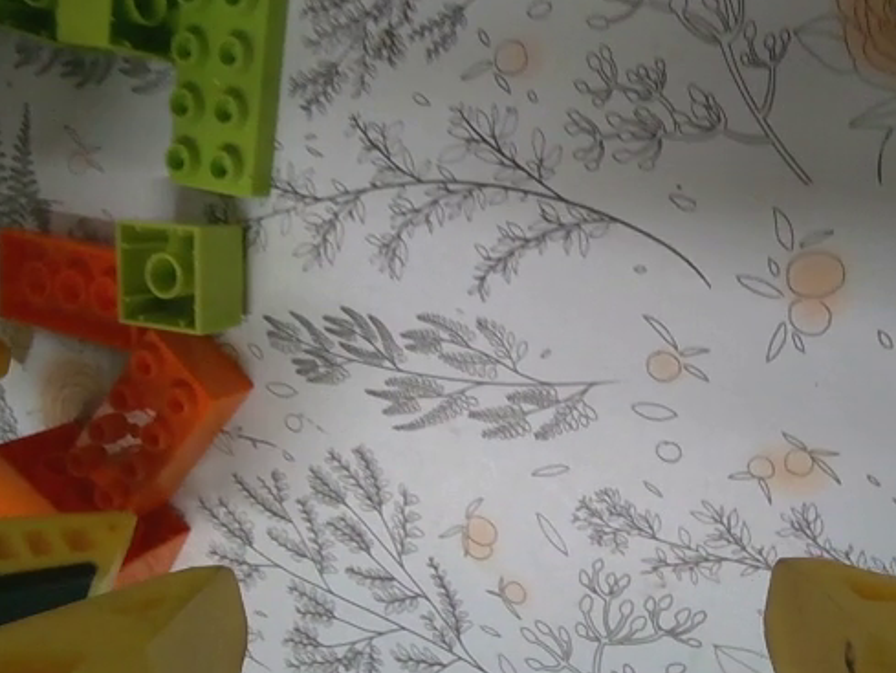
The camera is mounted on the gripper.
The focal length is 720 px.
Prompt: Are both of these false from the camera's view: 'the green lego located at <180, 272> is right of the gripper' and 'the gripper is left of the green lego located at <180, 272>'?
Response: Yes

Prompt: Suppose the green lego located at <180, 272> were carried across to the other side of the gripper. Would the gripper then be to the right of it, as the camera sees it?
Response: No

